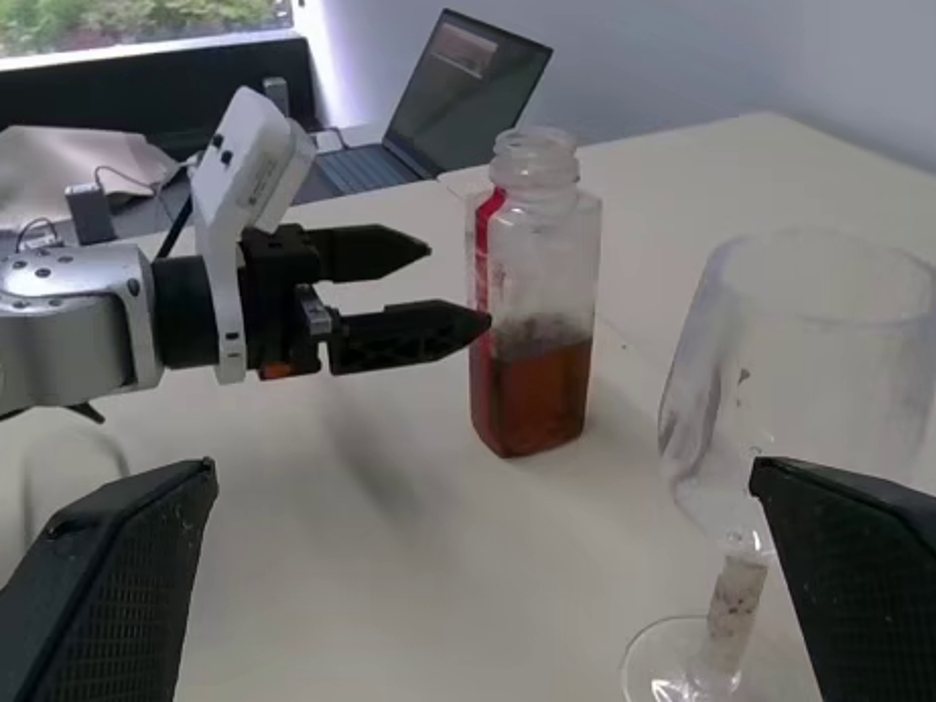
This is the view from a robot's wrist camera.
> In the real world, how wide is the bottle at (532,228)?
5.7 centimeters
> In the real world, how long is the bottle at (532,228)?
15.8 centimeters
